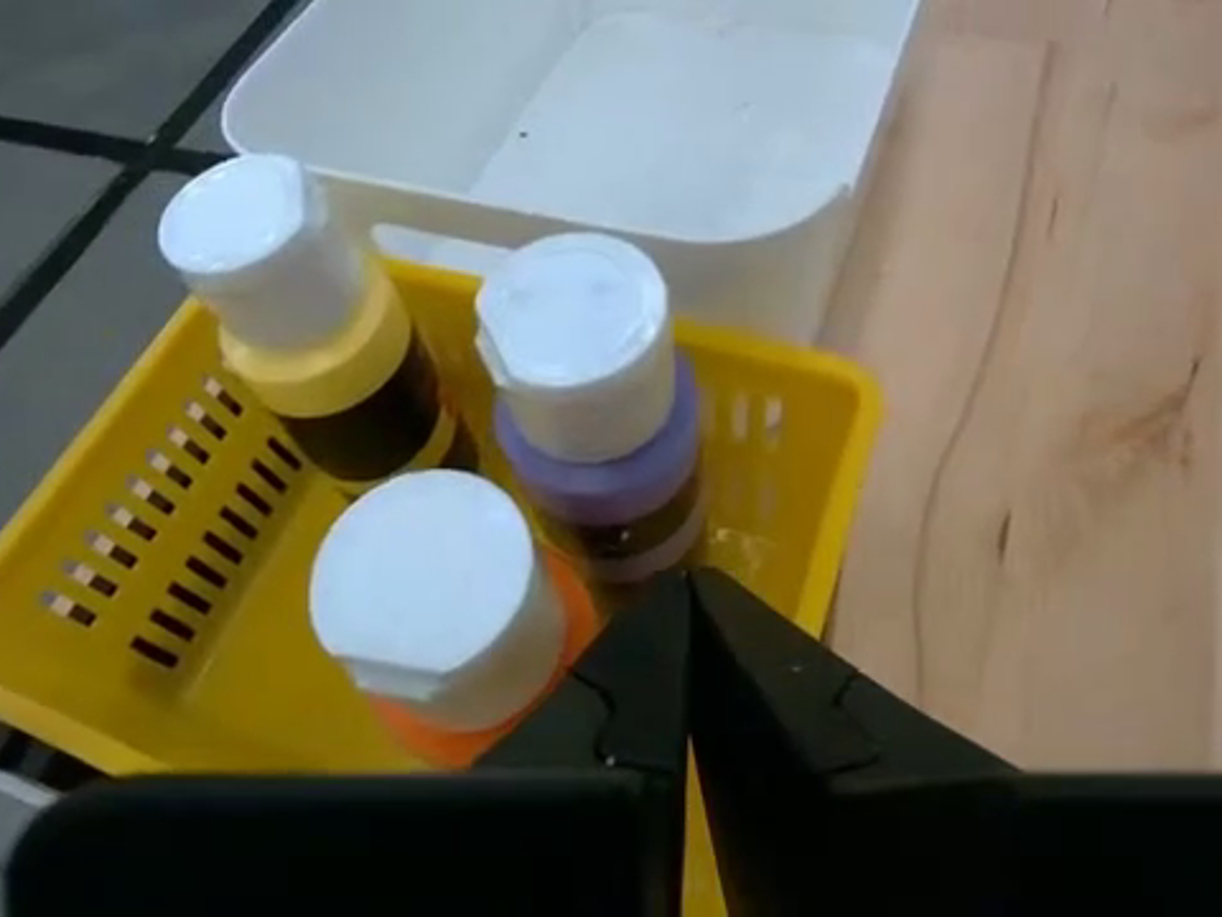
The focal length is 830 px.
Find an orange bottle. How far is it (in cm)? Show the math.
Pixel: (467, 635)
Endpoints: (359, 687), (526, 519)
Size in the image = √((526 − 359)² + (687 − 519)²) = 237 px
Real size ≈ 2.6 cm
Depth = focal length × real size / size in the image = 830 × 2.6 / 237 = 9.1 cm
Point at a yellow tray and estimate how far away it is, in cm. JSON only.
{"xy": [67, 584], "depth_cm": 16.9}
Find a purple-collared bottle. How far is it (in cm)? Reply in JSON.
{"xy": [594, 419], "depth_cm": 11.3}
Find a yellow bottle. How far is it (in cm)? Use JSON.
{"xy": [309, 332], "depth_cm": 14.0}
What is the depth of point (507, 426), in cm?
12.8
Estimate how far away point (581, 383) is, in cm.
10.6
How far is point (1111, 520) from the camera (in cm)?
19.1
